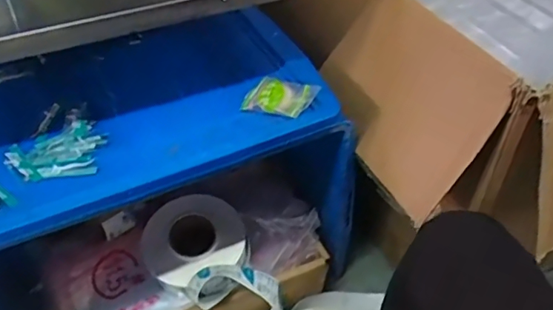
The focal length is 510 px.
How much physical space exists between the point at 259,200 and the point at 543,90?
21.62 inches

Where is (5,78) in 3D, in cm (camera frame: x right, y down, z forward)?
(-44.7, -12.6, 84.3)

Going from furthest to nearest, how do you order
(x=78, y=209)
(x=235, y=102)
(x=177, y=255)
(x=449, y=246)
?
(x=177, y=255), (x=235, y=102), (x=78, y=209), (x=449, y=246)

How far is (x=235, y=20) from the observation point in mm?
902

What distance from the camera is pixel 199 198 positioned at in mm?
912

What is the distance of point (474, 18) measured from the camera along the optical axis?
2.676 ft

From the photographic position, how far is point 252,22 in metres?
0.899

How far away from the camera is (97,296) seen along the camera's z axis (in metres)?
0.899

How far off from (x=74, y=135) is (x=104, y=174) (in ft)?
0.297

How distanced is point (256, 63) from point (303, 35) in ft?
0.577

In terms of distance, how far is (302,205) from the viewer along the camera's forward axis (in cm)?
95.8

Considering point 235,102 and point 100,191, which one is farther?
point 235,102

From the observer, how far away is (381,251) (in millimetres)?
1028

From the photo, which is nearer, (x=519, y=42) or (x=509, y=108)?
(x=509, y=108)

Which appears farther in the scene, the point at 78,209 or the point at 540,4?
the point at 540,4

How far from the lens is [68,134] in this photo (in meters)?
0.714

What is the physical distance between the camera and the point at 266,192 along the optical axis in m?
0.956

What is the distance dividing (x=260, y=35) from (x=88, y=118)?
0.318m

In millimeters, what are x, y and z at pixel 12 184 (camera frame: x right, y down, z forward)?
(-344, 39, 665)

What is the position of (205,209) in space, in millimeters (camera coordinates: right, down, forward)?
(-126, 97, 913)

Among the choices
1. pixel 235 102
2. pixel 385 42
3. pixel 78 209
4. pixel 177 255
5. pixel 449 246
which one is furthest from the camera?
pixel 177 255

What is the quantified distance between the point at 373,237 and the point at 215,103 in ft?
1.616

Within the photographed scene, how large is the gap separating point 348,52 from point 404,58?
0.305 feet
